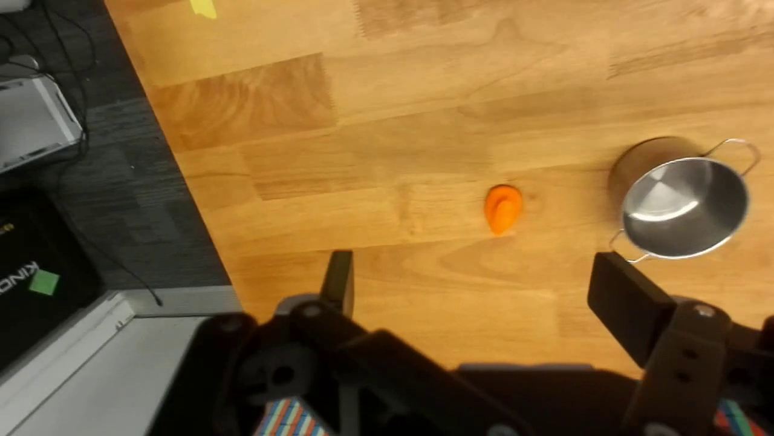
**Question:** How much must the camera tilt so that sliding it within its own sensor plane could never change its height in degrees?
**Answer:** 32 degrees

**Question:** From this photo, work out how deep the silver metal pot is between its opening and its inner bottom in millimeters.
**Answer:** 60 millimetres

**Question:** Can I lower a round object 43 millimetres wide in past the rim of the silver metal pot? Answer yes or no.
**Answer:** yes

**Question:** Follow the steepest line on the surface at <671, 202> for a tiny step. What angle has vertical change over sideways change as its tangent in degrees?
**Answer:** 3 degrees

